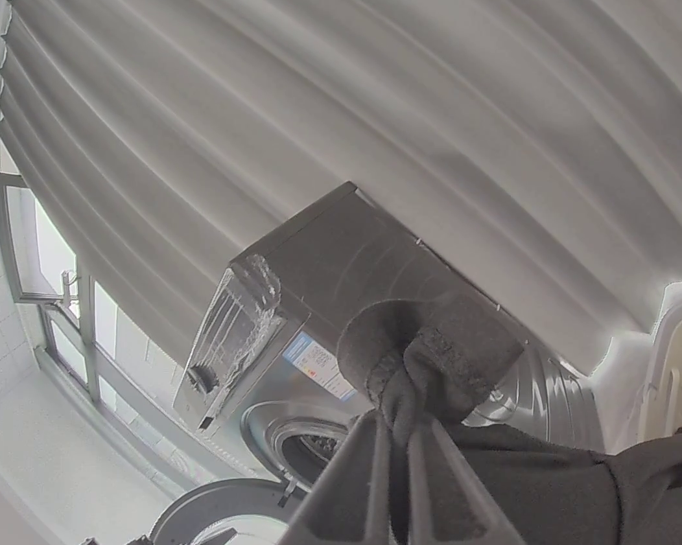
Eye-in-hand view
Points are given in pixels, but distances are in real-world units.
- distance the spot at 447,76 to the spot at 505,249: 16.5 inches.
- further back: the spot at 114,212 or the spot at 447,76: The spot at 114,212.
- the spot at 640,289 z-depth: 24.3 inches.
- distance the spot at 607,358 to the spot at 640,289: 8.5 inches.
